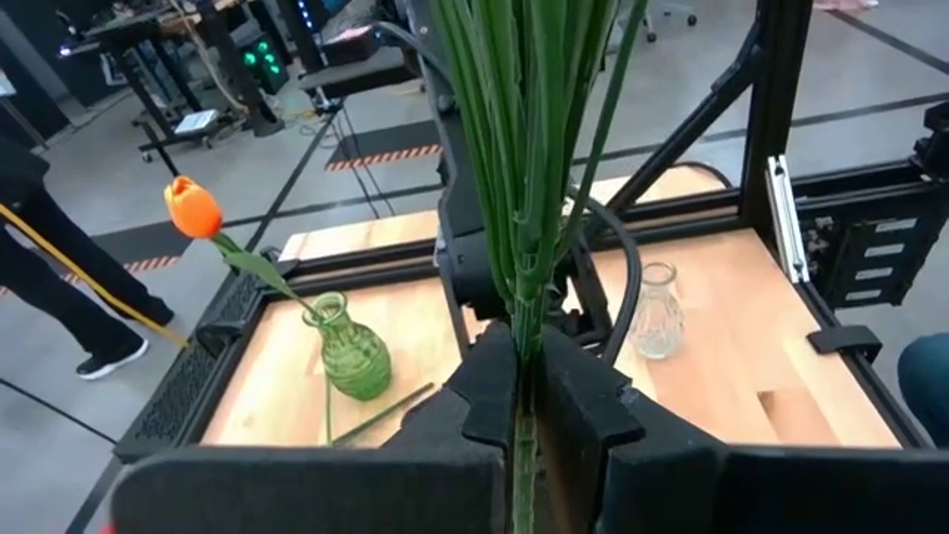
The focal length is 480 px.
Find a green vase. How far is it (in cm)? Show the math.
Pixel: (358, 362)
Opposite edges: (325, 366), (369, 328)
Span in the image = √((369 - 325)² + (366 - 328)²) = 58 px
Actual span ≈ 6.3 cm
Distance = focal length · actual span / span in the image = 480 · 6.3 / 58 = 52.1 cm
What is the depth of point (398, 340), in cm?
63.6
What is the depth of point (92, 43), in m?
3.38
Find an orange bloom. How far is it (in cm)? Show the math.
Pixel: (193, 205)
Opposite edges: (176, 226), (209, 193)
Span in the image = √((209 - 176)² + (226 - 193)²) = 47 px
Actual span ≈ 3.4 cm
Distance = focal length · actual span / span in the image = 480 · 3.4 / 47 = 34.7 cm
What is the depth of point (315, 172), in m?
3.11
